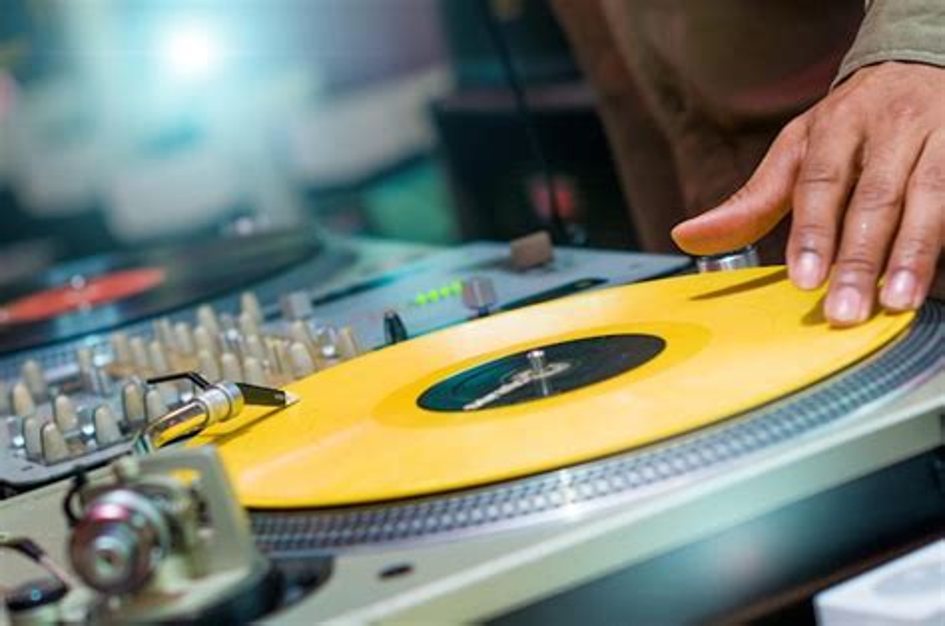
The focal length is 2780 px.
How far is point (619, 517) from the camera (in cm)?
98.3
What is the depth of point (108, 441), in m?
1.338
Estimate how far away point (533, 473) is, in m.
1.027
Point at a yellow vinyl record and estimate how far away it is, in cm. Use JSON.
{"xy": [543, 387], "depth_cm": 113.9}
